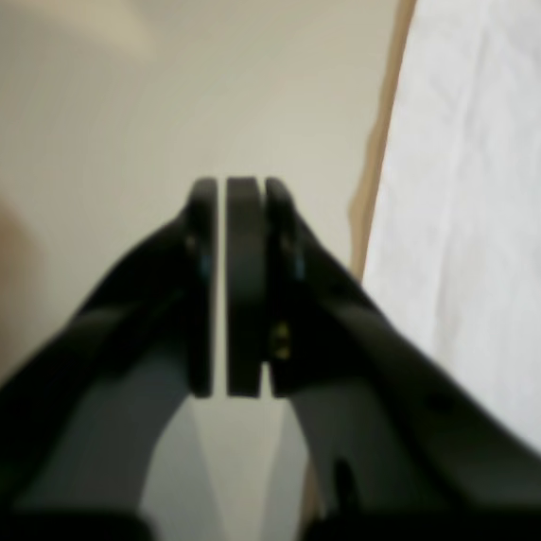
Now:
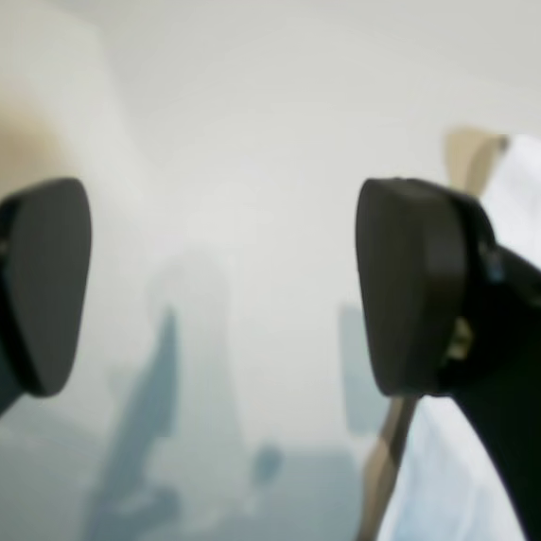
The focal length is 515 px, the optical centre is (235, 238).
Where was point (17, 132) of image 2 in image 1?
[33, 8]
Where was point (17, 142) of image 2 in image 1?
[33, 14]
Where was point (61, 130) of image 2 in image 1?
out of view
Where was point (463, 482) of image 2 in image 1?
[435, 200]
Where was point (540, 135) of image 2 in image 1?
out of view
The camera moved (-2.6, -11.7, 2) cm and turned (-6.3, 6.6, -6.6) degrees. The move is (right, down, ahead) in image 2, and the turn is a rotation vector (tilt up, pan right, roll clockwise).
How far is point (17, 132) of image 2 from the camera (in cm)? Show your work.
Same point in image 1: (33, 8)
Lens distortion: small
Without the rotation = (33, 8) rotated by (6.3, -6.6, 6.6) degrees = (-19, -107)
Disparity in y = -107 - 132 = -239 px
Pixels from centre = -107 - 238 = -345 px
Depth = (focal length * move down - pixels from centre * move ahead) / disparity = (515 * (-11.7) - (-345) * 2) / (-239) = (-6025.5 - (-690)) / (-239) = -5335.5 / (-239) = 22.3 cm
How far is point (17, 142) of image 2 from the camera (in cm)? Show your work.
Same point in image 1: (33, 14)
Lens distortion: small
Without the rotation = (33, 14) rotated by (6.3, -6.6, 6.6) degrees = (-20, -100)
Disparity in y = -100 - 142 = -242 px
Pixels from centre = -100 - 238 = -338 px
Depth = (focal length * move down - pixels from centre * move ahead) / disparity = (515 * (-11.7) - (-338) * 2) / (-242) = (-6025.5 - (-676)) / (-242) = -5349.5 / (-242) = 22.1 cm
